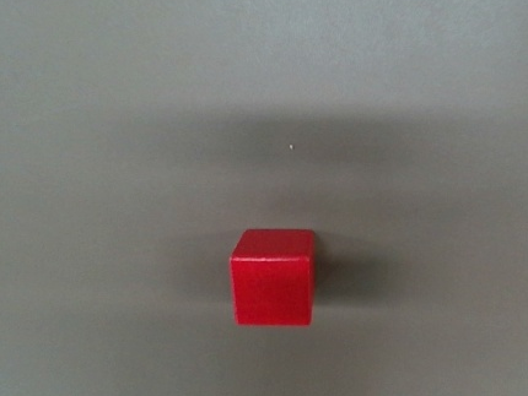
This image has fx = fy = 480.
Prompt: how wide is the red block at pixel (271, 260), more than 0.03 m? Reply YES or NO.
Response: YES.

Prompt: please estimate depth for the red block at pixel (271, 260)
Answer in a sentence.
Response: The depth at the red block at pixel (271, 260) is 0.289 m.

